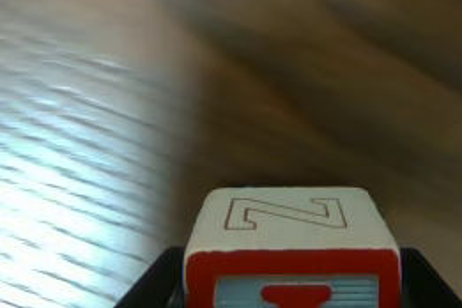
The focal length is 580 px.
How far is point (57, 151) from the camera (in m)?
0.107
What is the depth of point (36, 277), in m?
0.110
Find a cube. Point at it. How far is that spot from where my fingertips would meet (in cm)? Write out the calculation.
Where the fingertips would meet: at (282, 278), depth: about 9.5 cm
Cube: at (292, 257), depth: about 7.7 cm
Forward = object depth - fingertip depth = 7.7 - 9.5 = -1.8 cm
Right of the fingertips: about 0.2 cm
Down from the fingertips: about -0.9 cm
Straight-line distance = sqrt(forward^2 + right^2 + down^2) = sqrt((-1.8)^2 + 0.2^2 + (-0.9)^2) = 2.0 cm
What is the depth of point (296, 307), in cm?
7.8
